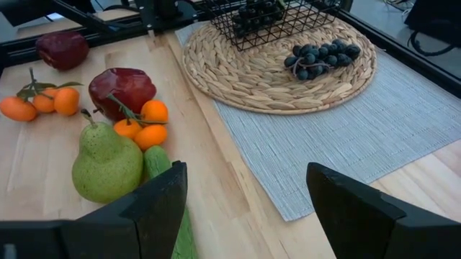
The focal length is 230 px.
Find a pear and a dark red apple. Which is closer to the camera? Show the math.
Pear: pixel (108, 164), depth ~ 24.4 cm
Dark red apple: pixel (61, 46), depth ~ 43.1 cm
Comparison: 24.4 < 43.1
Closer: pear
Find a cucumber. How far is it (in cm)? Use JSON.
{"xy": [157, 162], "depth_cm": 27.7}
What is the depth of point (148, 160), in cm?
28.1
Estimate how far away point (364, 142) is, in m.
0.323
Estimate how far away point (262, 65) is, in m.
0.428
